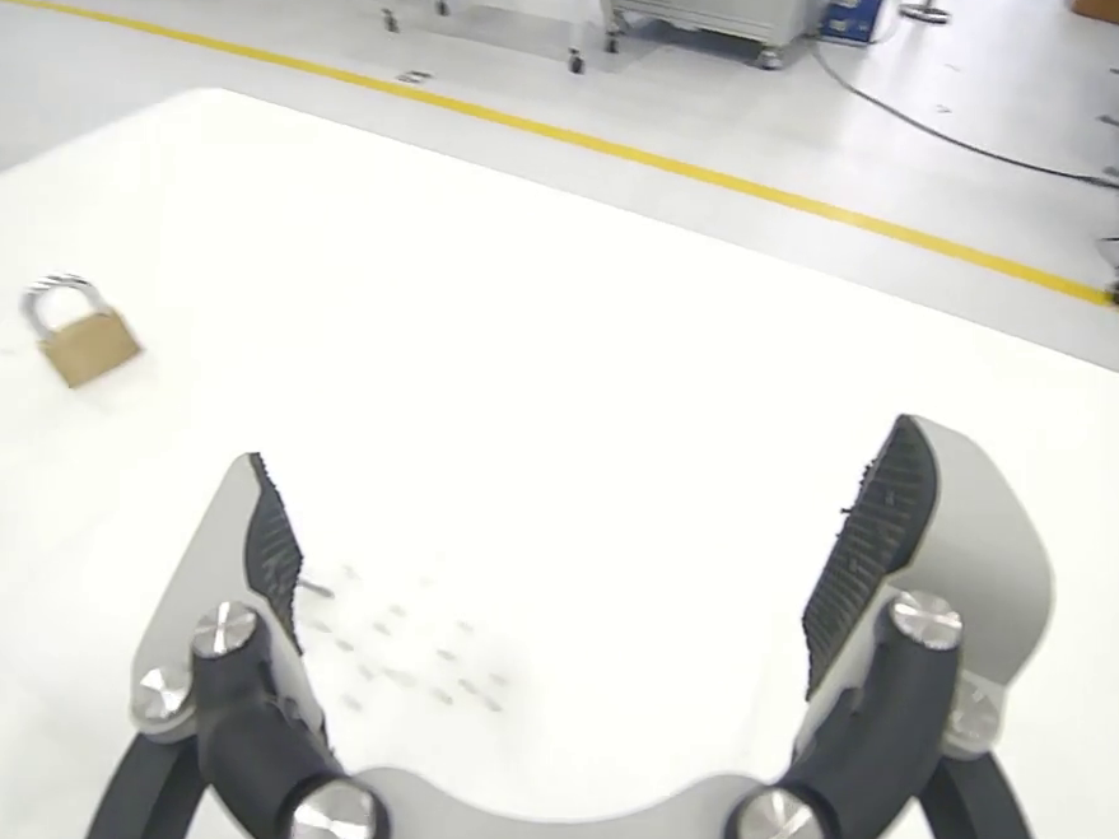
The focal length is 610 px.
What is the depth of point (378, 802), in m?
0.058
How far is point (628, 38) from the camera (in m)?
2.981
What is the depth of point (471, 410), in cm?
33.5
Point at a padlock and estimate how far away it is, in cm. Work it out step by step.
Pixel: (79, 345)
Endpoints: (39, 351), (107, 304)
Size in pixels = √((107 − 39)² + (351 − 304)²) = 83 px
Real size ≈ 4.4 cm
Distance from the camera = focal length × real size / size in pixels = 610 × 4.4 / 83 = 32.3 cm
